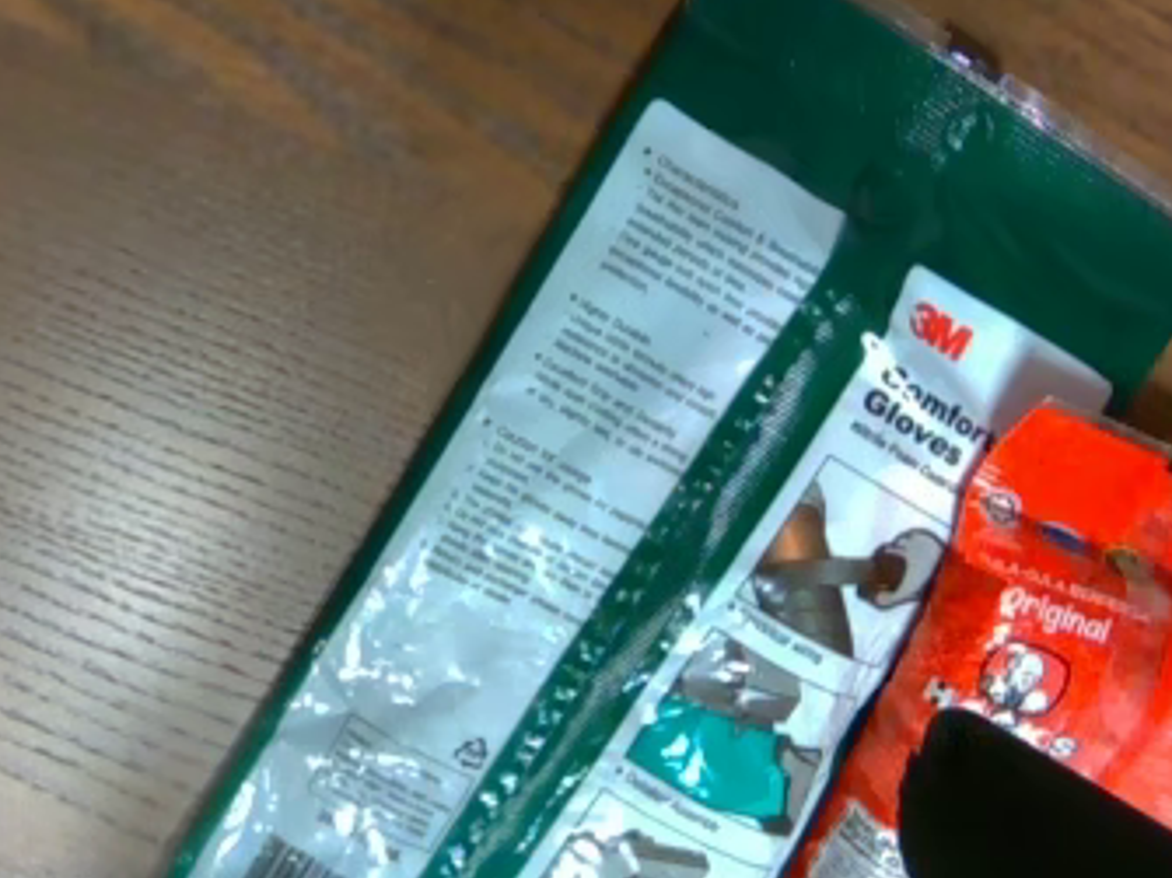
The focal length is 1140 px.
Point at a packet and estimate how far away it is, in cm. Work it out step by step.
Pixel: (851, 264)
Edge pixels: (424, 444), (844, 724)
Apparent size = sqrt((844 - 424)**2 + (724 - 444)**2) = 505 px
Actual size ~ 11.9 cm
Distance from the camera = focal length * actual size / apparent size = 1140 * 11.9 / 505 = 26.9 cm
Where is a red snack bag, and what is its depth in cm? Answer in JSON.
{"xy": [1152, 624], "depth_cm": 24.9}
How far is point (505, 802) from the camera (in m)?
0.272
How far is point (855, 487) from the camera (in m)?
0.256
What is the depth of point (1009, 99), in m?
0.254
